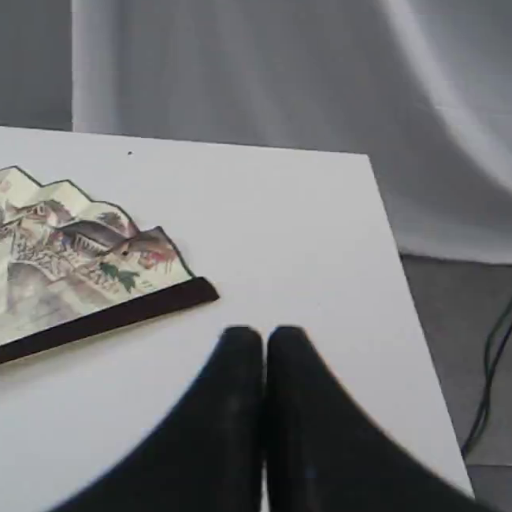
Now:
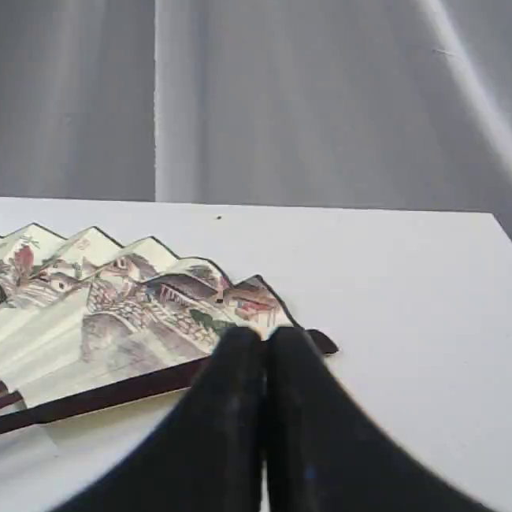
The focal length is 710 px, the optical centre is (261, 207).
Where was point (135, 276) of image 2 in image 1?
[52, 222]
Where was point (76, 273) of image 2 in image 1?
[0, 217]
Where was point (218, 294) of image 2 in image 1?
[124, 245]
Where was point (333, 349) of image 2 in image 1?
[215, 296]
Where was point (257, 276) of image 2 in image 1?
[159, 228]
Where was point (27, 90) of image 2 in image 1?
out of view
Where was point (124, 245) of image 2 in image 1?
[43, 184]
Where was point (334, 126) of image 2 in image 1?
[250, 9]
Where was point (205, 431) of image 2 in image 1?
on the gripper
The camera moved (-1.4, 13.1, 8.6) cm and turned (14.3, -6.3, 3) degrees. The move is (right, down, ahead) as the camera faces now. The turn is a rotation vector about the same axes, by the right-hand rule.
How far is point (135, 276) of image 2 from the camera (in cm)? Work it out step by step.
In image 1: (52, 222)
Lens distortion: small
Without the rotation = (52, 222) rotated by (-14.3, 6.3, -3) degrees = (134, 411)
Parallax in y = 411 - 276 = 135 px
Pixels from centre = 411 - 207 = 204 px
Depth = (focal length · move down - pixels from centre · move ahead) / parallax = (710 · 13.1 - 204 · 8.6) / 135 = (9301 - 1754.4) / 135 = 7546.6 / 135 = 55.9 cm
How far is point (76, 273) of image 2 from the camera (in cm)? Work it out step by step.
In image 1: (0, 217)
Lens distortion: small
Without the rotation = (0, 217) rotated by (-14.3, 6.3, -3) degrees = (83, 407)
Parallax in y = 407 - 273 = 134 px
Pixels from centre = 407 - 207 = 200 px
Depth = (focal length · move down - pixels from centre · move ahead) / parallax = (710 · 13.1 - 200 · 8.6) / 134 = (9301 - 1720) / 134 = 7581 / 134 = 56.6 cm
